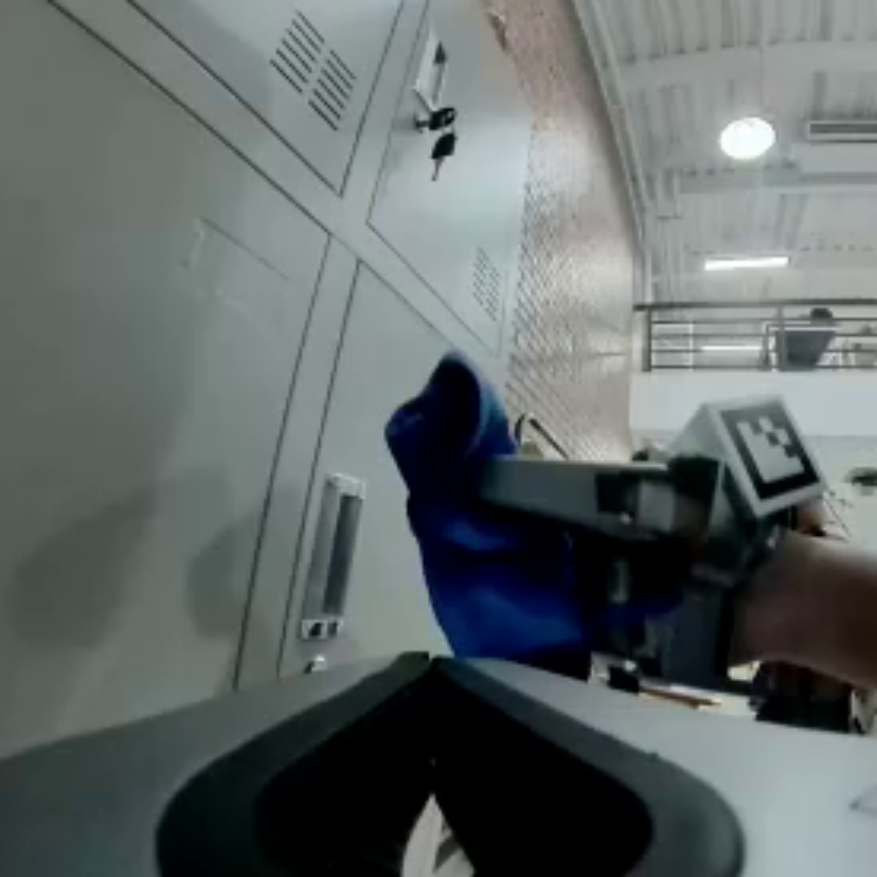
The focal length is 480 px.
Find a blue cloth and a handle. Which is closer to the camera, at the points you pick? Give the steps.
Blue cloth: pixel (503, 573), depth ≈ 22.5 cm
Handle: pixel (325, 589), depth ≈ 30.2 cm
Comparison: 22.5 < 30.2
Closer: blue cloth
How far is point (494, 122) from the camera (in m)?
0.55
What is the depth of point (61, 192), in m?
0.16
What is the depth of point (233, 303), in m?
0.24
